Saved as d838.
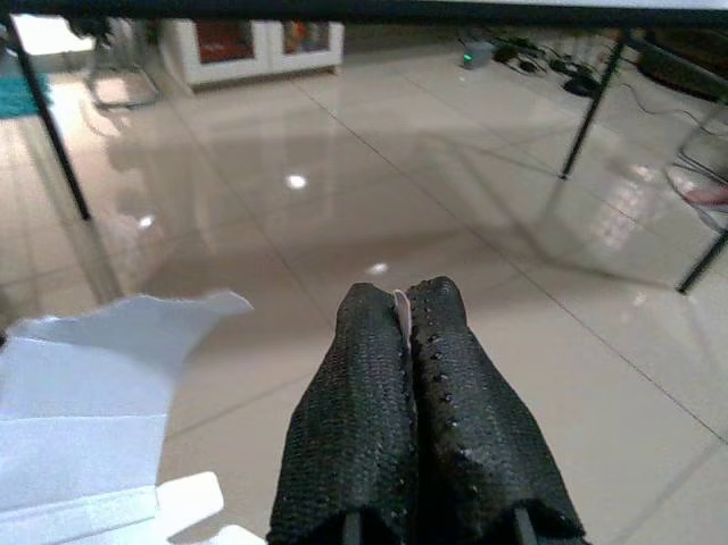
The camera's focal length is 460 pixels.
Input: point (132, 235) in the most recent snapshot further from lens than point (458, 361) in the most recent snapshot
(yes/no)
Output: yes
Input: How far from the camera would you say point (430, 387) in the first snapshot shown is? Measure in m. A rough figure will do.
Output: 0.06
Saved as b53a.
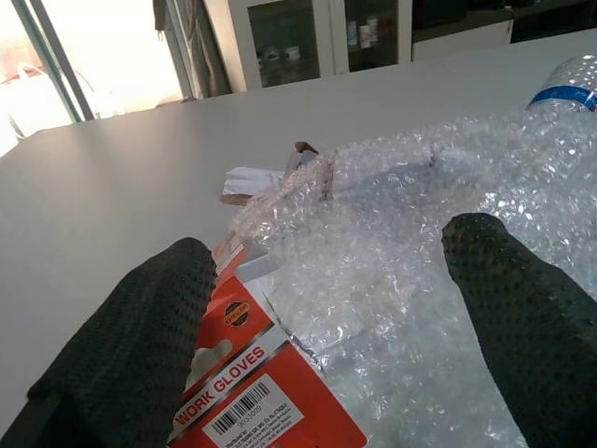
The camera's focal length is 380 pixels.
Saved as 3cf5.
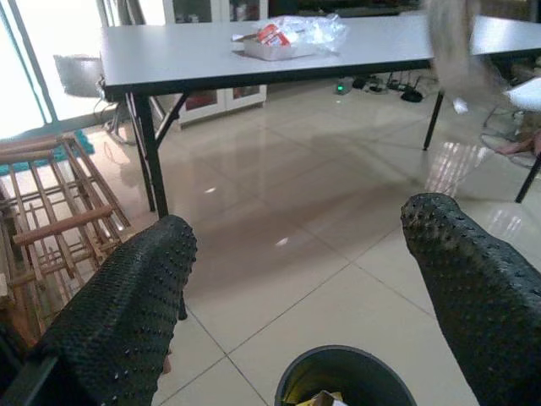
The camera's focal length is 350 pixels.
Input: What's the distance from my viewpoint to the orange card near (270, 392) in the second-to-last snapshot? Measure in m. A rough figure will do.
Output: 0.12
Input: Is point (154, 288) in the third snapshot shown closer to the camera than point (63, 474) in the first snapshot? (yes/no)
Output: yes
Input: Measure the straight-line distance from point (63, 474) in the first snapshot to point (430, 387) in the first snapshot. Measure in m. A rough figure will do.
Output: 0.12
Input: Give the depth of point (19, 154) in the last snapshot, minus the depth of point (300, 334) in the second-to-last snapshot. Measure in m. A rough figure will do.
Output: 0.70
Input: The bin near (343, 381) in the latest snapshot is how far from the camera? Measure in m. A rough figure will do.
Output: 0.74
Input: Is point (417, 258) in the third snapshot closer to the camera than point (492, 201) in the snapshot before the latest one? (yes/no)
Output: yes
